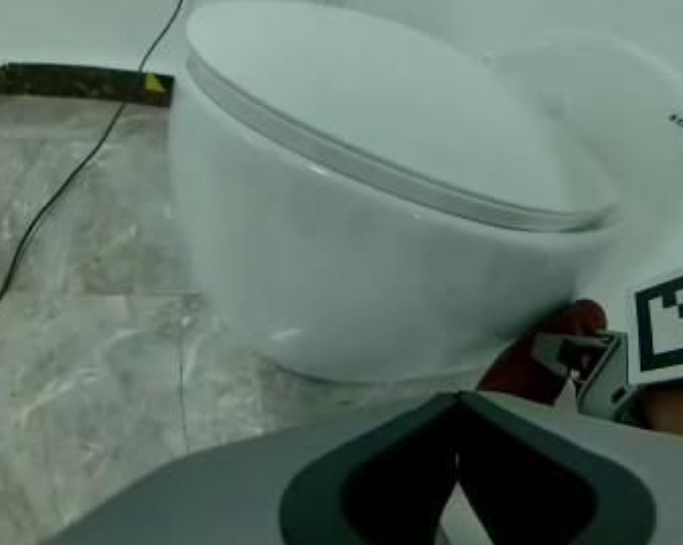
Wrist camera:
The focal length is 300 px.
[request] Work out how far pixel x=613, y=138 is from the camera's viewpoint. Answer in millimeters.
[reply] about 265 mm
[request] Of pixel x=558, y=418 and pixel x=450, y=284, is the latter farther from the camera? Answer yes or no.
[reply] yes
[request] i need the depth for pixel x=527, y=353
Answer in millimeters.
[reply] about 247 mm
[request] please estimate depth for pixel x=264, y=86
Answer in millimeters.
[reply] about 159 mm
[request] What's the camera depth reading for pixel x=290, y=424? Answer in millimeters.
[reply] about 467 mm
